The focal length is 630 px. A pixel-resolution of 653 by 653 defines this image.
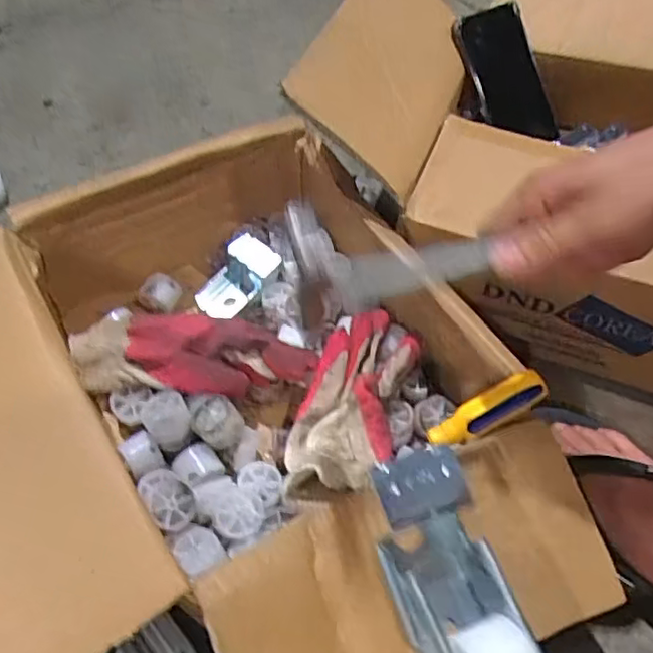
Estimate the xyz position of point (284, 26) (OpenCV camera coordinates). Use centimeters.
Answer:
(-6.8, -48.6, 102.2)

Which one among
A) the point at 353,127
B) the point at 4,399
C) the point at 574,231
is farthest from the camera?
the point at 353,127

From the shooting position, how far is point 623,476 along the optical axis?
1.593 feet

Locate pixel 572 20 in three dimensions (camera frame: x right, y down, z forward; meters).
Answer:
(0.258, -0.322, 0.663)

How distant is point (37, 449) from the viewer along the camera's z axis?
402mm

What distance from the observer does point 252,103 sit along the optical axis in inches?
33.18

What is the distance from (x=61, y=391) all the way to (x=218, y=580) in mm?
158

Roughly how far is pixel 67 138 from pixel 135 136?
8.3cm

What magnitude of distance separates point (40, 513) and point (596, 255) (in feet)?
1.18

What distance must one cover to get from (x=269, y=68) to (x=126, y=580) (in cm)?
75.7

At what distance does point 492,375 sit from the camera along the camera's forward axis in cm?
46.4

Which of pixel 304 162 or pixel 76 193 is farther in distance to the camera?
pixel 304 162

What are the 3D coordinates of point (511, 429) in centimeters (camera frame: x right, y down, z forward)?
(12.7, 7.0, 43.1)

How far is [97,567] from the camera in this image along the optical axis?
36.8 cm

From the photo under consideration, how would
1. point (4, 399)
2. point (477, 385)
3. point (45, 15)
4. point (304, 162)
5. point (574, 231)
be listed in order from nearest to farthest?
point (574, 231) → point (4, 399) → point (477, 385) → point (304, 162) → point (45, 15)

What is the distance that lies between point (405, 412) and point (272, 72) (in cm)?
58.8

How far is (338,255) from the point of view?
0.61 meters

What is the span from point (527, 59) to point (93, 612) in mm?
658

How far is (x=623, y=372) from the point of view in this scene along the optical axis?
21.61 inches

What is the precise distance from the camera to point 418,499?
286 mm

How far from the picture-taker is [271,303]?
1.936 ft

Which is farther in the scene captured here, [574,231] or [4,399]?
[4,399]

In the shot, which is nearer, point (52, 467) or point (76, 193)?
point (52, 467)
